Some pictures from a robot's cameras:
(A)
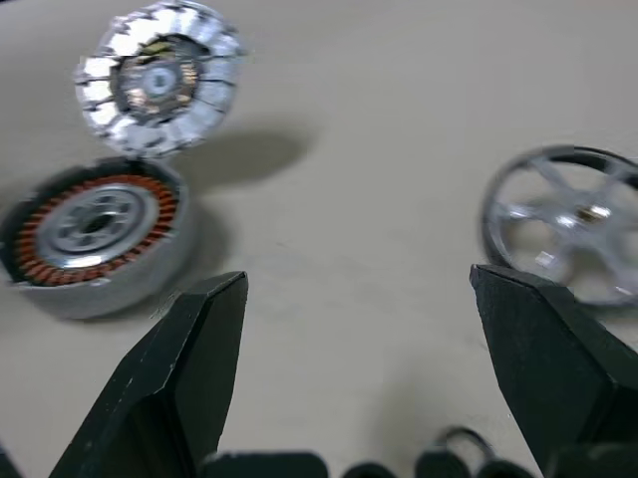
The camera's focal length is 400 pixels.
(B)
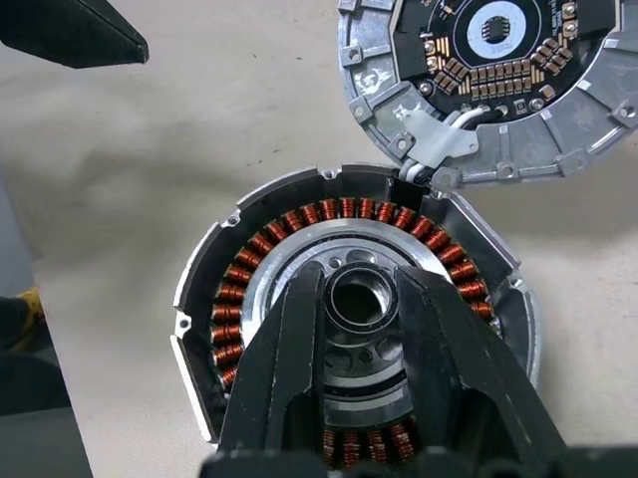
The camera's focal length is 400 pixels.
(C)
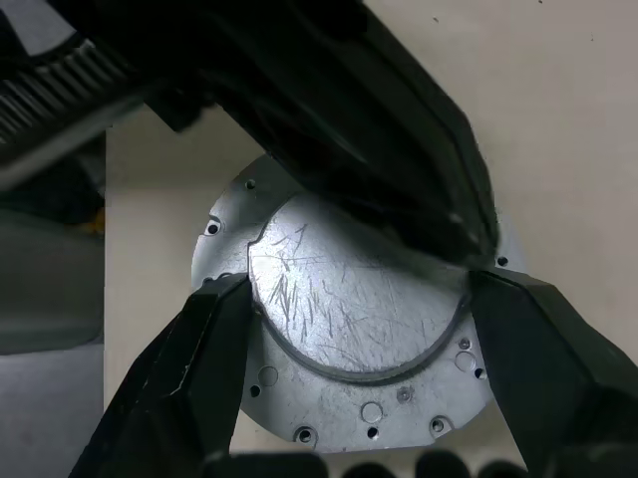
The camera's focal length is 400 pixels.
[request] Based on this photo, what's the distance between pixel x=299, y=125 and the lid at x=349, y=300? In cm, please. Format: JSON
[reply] {"estimate_cm": 4.5}
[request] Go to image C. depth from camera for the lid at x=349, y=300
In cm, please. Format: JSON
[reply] {"estimate_cm": 9.4}
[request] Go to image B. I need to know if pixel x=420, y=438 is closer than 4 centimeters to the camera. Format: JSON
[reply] {"estimate": false}
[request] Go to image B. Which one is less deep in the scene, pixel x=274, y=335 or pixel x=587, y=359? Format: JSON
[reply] {"estimate": "pixel x=274, y=335"}
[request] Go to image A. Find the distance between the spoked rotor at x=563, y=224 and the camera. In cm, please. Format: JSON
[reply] {"estimate_cm": 17.6}
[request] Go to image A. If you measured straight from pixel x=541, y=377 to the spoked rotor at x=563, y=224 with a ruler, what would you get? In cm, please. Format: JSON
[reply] {"estimate_cm": 12.9}
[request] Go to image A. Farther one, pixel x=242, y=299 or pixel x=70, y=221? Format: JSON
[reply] {"estimate": "pixel x=70, y=221"}
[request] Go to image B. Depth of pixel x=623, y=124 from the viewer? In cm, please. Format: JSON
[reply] {"estimate_cm": 9.7}
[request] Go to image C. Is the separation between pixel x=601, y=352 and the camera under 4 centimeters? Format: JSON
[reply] {"estimate": false}
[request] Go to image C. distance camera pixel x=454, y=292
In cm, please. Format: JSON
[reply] {"estimate_cm": 9.6}
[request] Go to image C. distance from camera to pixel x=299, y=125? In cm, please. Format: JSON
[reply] {"estimate_cm": 6.7}
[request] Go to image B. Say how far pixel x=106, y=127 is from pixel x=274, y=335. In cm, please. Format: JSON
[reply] {"estimate_cm": 16.5}
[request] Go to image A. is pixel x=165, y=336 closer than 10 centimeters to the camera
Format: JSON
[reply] {"estimate": true}
